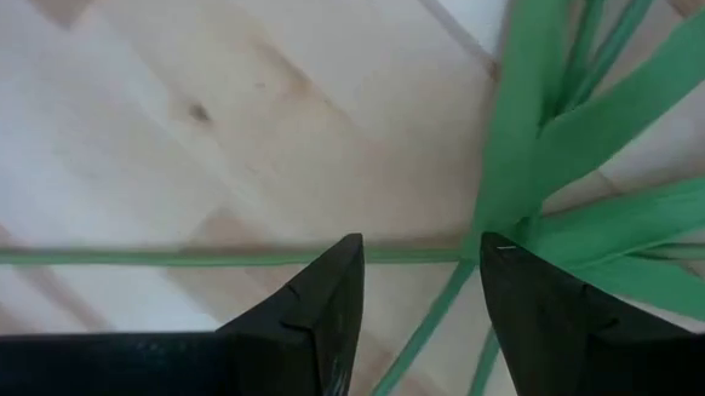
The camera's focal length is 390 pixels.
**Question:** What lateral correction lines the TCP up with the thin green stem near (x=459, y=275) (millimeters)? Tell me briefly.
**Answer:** Maybe 14 mm to the right.

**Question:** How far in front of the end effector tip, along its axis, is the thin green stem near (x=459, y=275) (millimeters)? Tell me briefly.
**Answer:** Looks like 18 mm.

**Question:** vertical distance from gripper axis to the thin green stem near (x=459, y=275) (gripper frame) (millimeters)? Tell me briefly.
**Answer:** Around 19 mm down, I think.

